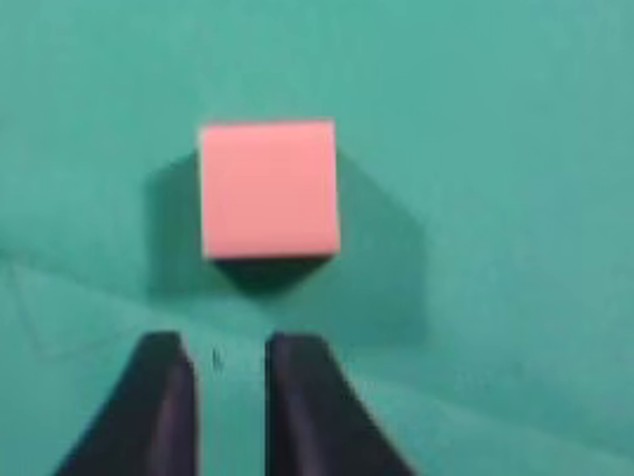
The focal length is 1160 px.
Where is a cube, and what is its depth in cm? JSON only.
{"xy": [266, 171], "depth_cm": 26.1}
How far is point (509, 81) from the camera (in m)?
0.292
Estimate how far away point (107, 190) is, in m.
0.294
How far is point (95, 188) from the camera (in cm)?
29.5
